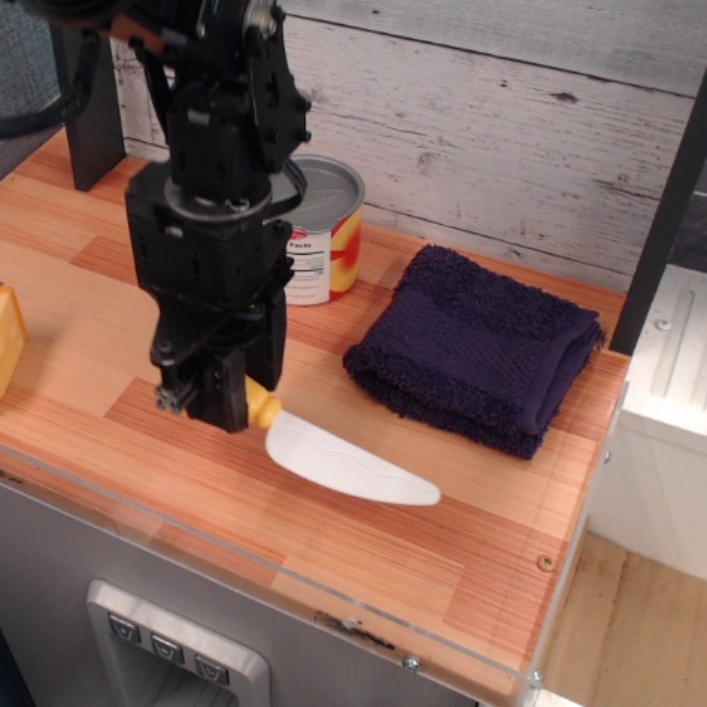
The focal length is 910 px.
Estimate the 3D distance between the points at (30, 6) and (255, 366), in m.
0.21
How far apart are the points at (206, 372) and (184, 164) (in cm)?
8.5
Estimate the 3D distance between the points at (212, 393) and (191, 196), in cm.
9.2
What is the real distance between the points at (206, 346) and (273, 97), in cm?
9.8
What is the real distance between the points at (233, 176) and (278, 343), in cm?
10.3
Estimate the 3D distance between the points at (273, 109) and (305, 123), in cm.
3.2
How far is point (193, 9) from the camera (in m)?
0.26
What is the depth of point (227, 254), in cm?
33.9
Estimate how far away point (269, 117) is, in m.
0.31
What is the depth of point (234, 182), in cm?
32.0
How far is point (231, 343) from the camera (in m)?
0.37
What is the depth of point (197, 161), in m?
0.32
